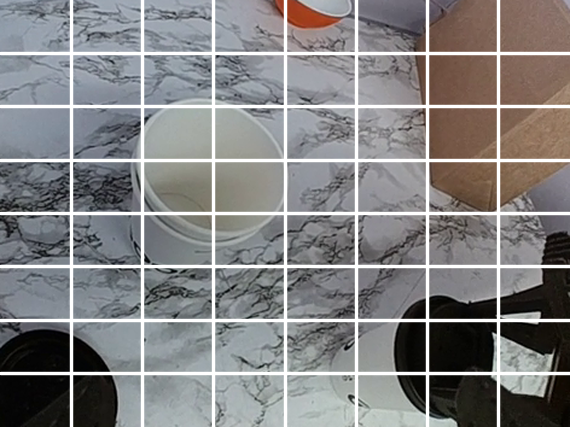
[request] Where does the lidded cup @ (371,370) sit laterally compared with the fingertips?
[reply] Right by 63 mm.
